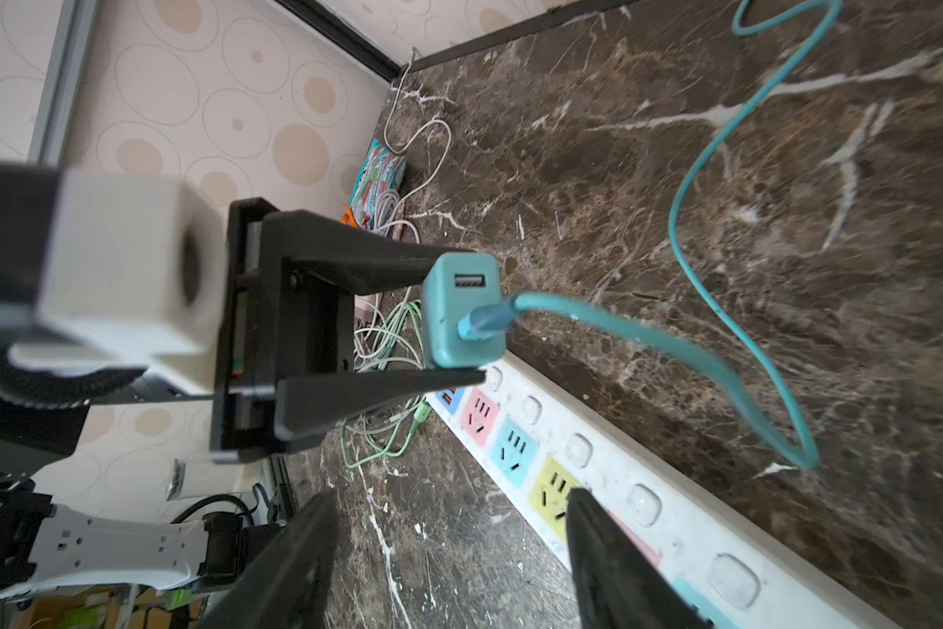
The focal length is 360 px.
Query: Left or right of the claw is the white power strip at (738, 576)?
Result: Right.
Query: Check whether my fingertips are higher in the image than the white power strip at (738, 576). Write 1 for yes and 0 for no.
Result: 1.
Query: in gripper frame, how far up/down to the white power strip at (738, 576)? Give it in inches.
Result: 3 in down.
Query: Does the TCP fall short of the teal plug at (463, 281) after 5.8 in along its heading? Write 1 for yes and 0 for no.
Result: 0
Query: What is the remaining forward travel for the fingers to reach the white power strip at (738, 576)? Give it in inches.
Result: ~1 in.
